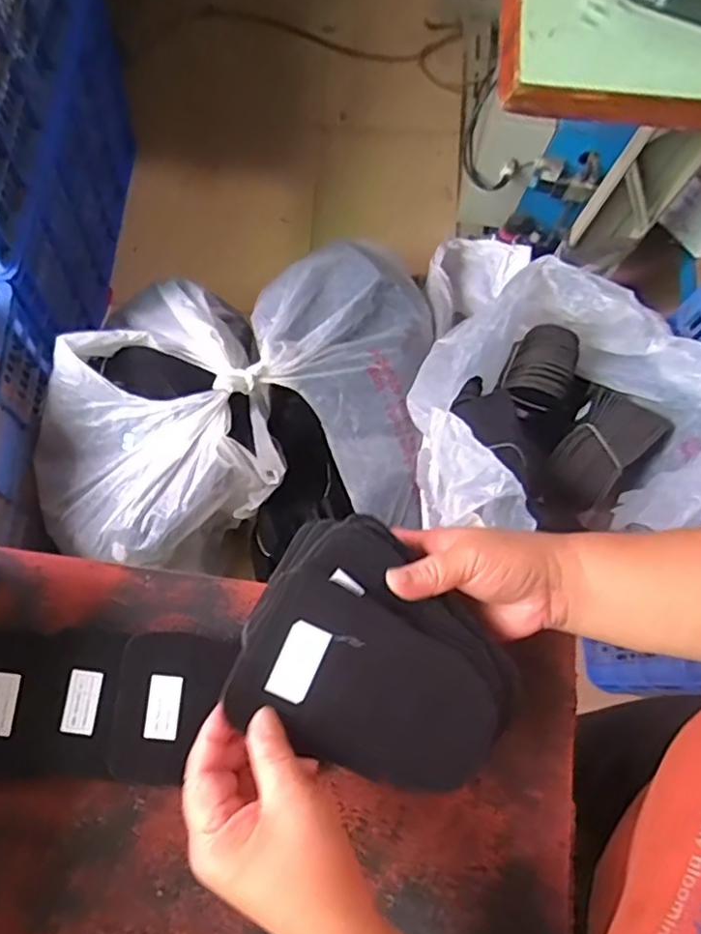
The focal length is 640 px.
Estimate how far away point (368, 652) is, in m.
0.356
